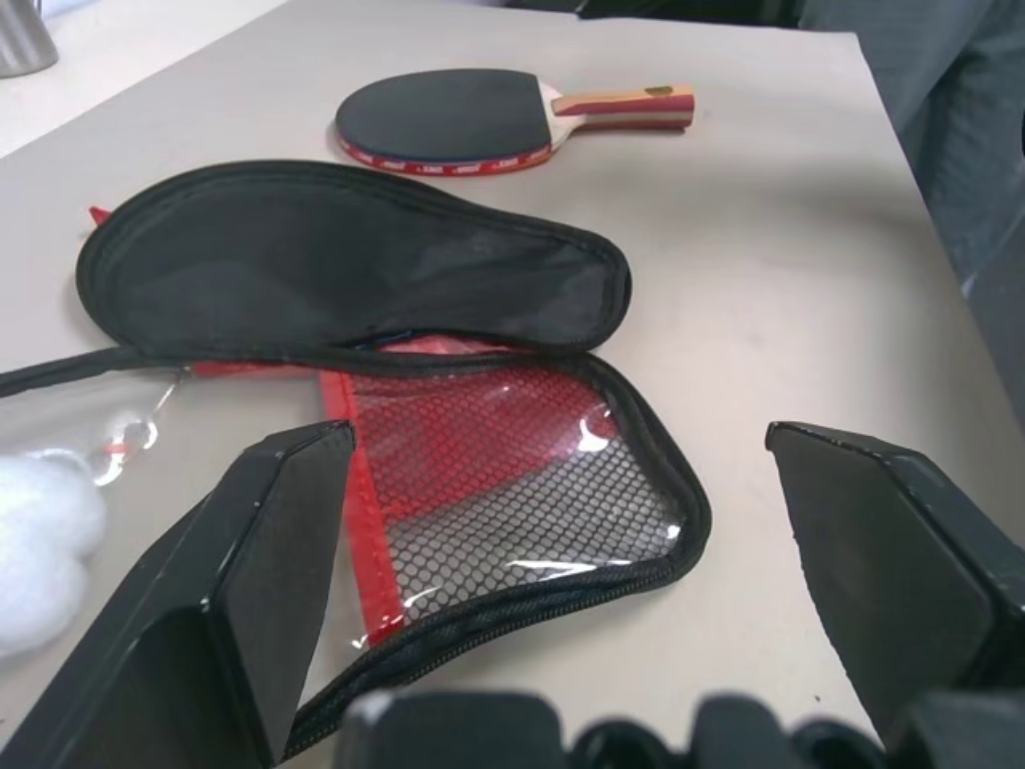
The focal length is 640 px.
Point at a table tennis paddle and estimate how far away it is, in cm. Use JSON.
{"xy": [446, 120], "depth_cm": 42.7}
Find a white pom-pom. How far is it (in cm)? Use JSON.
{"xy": [40, 575], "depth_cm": 17.8}
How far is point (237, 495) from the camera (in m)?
0.070
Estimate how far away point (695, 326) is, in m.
0.293
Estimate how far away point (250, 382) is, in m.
0.255
